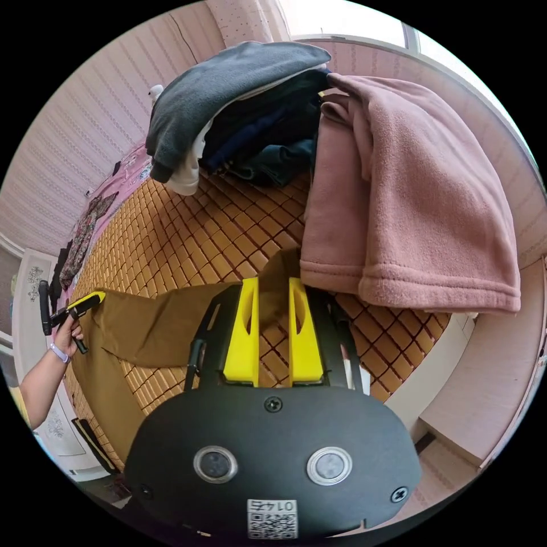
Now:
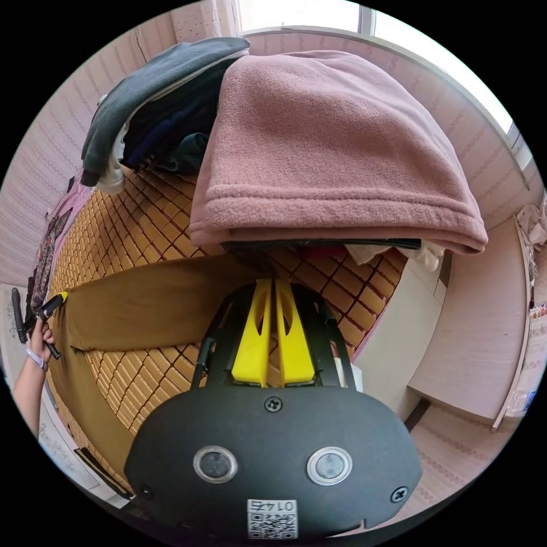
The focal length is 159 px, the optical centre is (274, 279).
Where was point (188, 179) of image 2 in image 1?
[263, 191]
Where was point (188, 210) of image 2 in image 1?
[265, 227]
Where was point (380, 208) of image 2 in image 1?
[472, 295]
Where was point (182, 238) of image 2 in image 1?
[258, 254]
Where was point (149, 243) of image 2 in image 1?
[218, 251]
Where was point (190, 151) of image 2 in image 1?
[268, 162]
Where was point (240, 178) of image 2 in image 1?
[405, 260]
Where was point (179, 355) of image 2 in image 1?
hidden
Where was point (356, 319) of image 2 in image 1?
[411, 356]
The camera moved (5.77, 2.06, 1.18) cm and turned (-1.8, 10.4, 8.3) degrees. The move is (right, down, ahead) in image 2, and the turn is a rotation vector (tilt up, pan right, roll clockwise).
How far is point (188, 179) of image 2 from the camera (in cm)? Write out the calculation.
Match in image 1: (263, 191)
Lens distortion: too large to triangulate
Estimated depth ~ 20.5 cm
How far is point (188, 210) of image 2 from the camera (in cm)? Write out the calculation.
Match in image 1: (265, 227)
Lens distortion: too large to triangulate
Estimated depth ~ 19.1 cm
